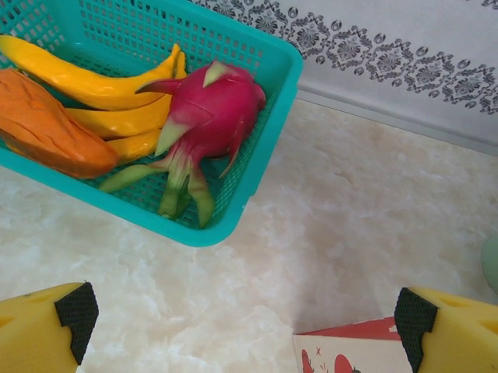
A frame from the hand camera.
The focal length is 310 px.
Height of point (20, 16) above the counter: 7 cm
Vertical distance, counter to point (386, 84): 4 cm
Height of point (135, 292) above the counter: 0 cm
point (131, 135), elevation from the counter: 3 cm
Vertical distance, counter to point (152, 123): 4 cm
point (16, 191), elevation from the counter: 0 cm
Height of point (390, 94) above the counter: 2 cm
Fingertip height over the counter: 24 cm
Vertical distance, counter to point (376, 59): 7 cm
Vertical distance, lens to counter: 34 cm
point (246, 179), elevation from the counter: 11 cm
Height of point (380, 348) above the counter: 16 cm
